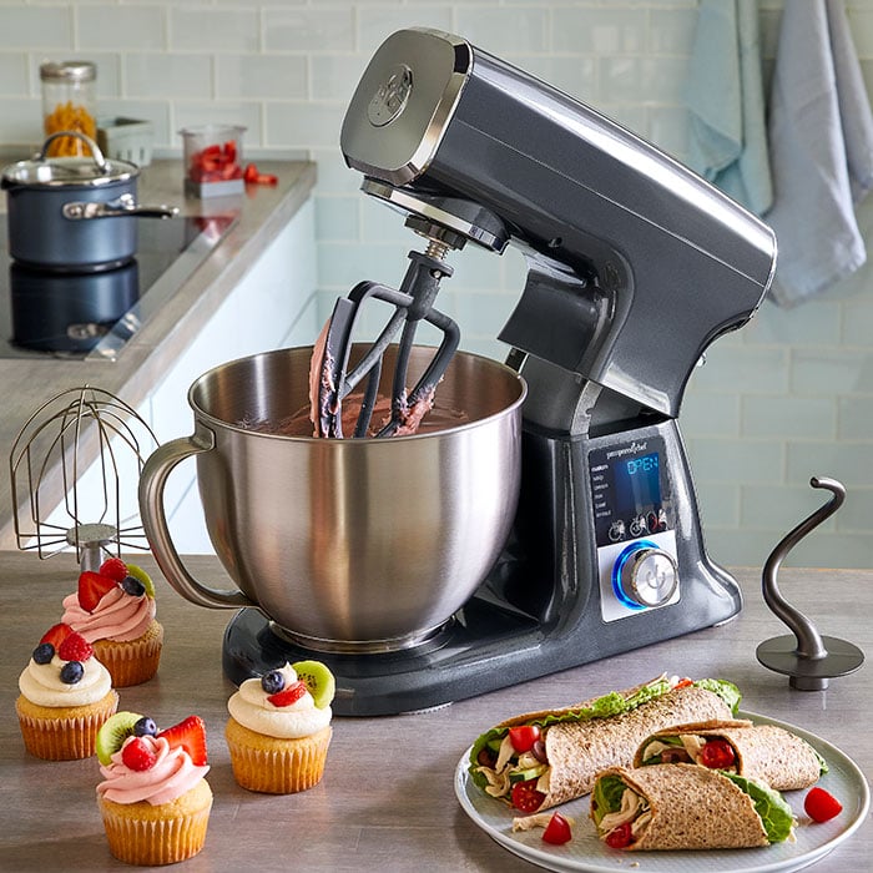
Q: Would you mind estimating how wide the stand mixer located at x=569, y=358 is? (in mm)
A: approximately 429 mm
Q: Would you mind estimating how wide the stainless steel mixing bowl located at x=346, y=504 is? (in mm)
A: approximately 259 mm
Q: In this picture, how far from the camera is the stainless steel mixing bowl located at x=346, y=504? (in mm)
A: approximately 1543 mm
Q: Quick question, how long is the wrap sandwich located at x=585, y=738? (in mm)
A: approximately 180 mm
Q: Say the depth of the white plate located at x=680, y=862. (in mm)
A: approximately 1409 mm
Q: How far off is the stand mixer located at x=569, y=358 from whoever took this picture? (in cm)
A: approximately 170.0 cm
